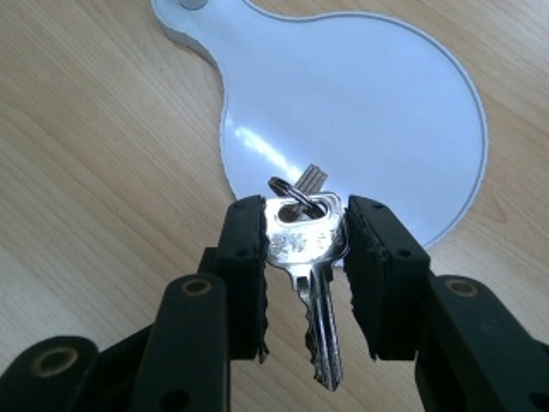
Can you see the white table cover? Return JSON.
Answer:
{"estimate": false}
What is the distance between the camera and the white tray near <392, 103>? Measure in inches. Round it. Return JSON.
Answer:
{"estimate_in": 9}
Roughly how far is the spot at <55, 198> from the spot at <292, 60> in the actual scene? Measure in inches. Round it. Return JSON.
Answer:
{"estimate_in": 7}
